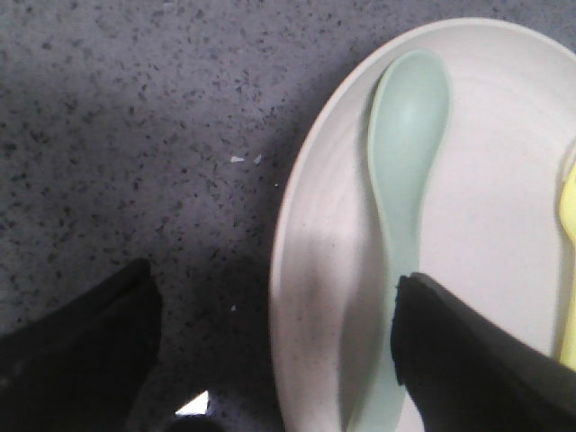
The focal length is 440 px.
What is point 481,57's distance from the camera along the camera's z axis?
0.661ft

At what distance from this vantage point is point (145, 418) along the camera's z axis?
139 mm

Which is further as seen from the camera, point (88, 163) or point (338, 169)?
point (338, 169)

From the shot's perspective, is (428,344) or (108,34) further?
(108,34)

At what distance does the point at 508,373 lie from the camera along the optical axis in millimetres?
71

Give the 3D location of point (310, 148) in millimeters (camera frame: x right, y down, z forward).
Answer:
(7, -15, 145)

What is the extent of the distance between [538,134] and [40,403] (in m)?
0.240

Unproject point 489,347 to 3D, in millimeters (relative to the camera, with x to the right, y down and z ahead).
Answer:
(35, 26, 77)

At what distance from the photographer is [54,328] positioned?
77 mm

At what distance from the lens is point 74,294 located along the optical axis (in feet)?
0.451

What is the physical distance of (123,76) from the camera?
15.5cm

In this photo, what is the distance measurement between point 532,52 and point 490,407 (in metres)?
0.186

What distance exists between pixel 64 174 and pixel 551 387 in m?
0.139

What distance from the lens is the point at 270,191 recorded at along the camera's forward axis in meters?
0.171

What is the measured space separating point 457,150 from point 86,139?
0.158 m

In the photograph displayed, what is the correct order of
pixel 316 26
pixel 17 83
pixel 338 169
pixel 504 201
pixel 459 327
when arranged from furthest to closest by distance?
1. pixel 504 201
2. pixel 316 26
3. pixel 338 169
4. pixel 17 83
5. pixel 459 327

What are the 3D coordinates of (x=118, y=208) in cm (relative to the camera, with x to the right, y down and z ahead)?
(-5.6, 0.4, 14.7)

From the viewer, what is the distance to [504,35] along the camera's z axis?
0.198m

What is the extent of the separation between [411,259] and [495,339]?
0.099 m

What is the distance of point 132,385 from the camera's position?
100 mm

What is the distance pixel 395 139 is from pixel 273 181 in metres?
0.051

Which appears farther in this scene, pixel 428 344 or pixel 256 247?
pixel 256 247

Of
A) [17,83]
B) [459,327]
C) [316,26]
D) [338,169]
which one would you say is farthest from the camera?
[316,26]
